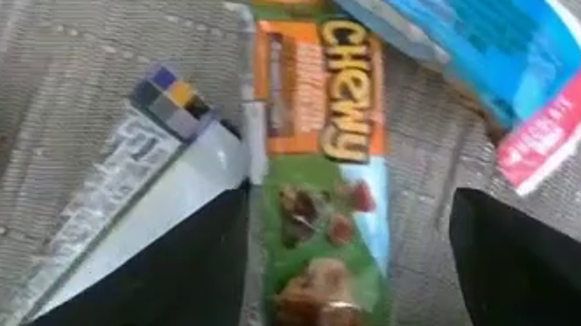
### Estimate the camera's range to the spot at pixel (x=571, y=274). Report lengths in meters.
Approx. 0.071 m

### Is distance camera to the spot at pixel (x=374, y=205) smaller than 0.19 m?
Yes

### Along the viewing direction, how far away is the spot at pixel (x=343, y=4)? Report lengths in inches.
Approx. 5.0 in

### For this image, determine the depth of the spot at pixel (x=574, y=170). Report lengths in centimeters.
Approx. 14.1 cm

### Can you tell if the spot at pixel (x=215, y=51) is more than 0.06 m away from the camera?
Yes

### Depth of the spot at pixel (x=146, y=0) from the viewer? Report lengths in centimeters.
Approx. 14.6 cm

